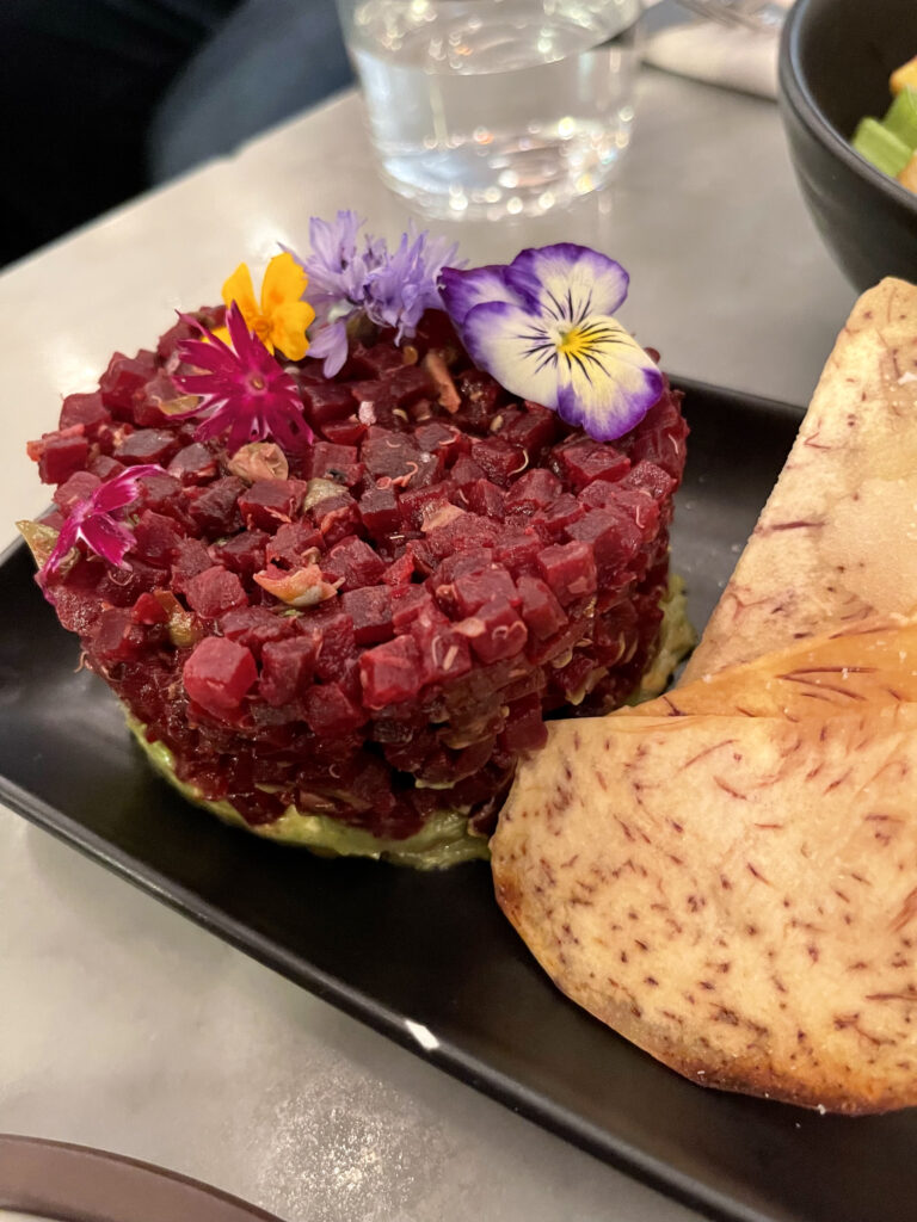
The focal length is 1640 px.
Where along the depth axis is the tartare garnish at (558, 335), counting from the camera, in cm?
~22.0 cm.
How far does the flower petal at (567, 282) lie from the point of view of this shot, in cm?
~22.5 cm.
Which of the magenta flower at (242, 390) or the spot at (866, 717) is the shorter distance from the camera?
The spot at (866, 717).
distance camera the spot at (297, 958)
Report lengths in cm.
~19.4 cm.
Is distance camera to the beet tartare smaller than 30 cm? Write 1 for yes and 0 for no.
1
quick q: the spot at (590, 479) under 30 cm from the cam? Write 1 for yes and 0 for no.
1
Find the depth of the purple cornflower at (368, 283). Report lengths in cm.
~22.6 cm.
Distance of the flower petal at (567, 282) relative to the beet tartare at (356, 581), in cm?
~5.8 cm.
